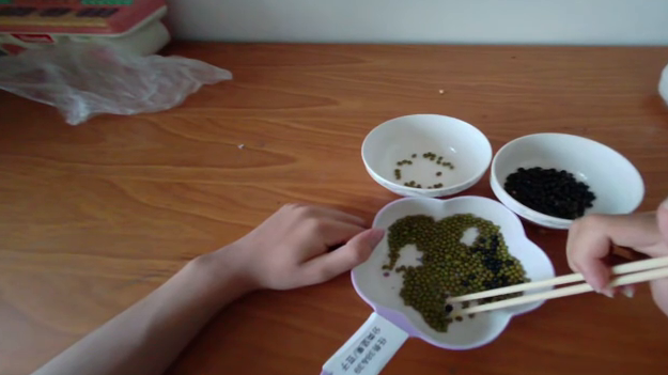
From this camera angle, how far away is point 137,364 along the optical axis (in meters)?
0.25

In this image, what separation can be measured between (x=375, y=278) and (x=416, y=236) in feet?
0.19

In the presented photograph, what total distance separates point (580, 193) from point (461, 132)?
0.439 ft

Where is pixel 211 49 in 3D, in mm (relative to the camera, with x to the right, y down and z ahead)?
(-203, -315, 596)

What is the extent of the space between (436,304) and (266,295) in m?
0.14

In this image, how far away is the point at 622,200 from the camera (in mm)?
228

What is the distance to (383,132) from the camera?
315 mm

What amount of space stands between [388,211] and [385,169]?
73 millimetres

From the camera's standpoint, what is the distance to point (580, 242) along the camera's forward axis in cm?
15.8

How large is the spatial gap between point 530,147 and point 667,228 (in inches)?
7.15

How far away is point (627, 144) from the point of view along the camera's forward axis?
0.31m

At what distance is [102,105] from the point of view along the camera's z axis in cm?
44.8

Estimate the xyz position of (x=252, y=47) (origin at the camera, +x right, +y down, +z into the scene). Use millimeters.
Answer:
(-134, -319, 581)

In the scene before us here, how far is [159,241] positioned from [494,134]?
37.2 cm

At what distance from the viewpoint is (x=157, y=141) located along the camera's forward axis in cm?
44.4

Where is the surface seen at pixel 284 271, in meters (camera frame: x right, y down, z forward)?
(-0.033, 0.079, 0.255)

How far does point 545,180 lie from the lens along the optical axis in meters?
0.29

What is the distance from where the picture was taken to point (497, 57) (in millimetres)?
440
